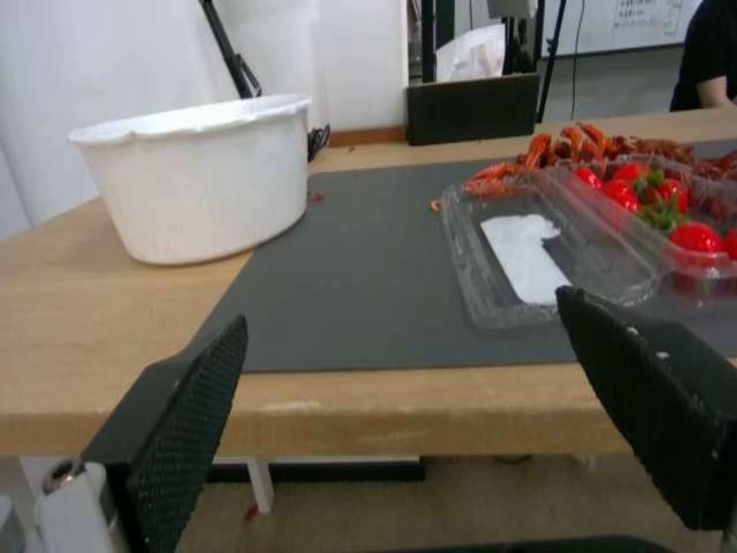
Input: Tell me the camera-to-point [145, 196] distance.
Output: 31.1 cm
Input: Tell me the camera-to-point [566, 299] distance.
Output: 11.3 cm
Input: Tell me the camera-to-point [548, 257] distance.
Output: 27.1 cm
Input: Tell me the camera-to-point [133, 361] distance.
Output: 23.8 cm
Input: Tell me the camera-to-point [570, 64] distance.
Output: 235.7 cm
